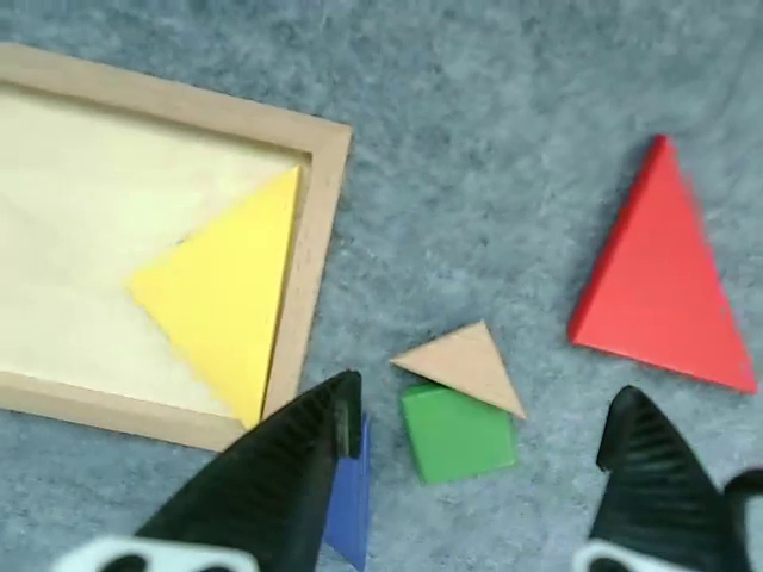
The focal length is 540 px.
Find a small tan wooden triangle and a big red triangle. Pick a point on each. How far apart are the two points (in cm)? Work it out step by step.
Small tan wooden triangle: pixel (465, 364), depth ≈ 17.8 cm
Big red triangle: pixel (662, 287), depth ≈ 17.1 cm
Difference in the image plane ≈ 6.6 cm
Depth difference = 17.8 - 17.1 = 0.7 cm
Distance = sqrt(difference in the image plane^2 + depth difference^2) = sqrt(6.6^2 + 0.7^2) = 6.6 cm
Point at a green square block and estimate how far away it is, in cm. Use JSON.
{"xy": [456, 433], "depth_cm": 18.8}
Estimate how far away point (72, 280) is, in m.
0.18
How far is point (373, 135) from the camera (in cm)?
16.4
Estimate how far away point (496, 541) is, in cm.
21.7
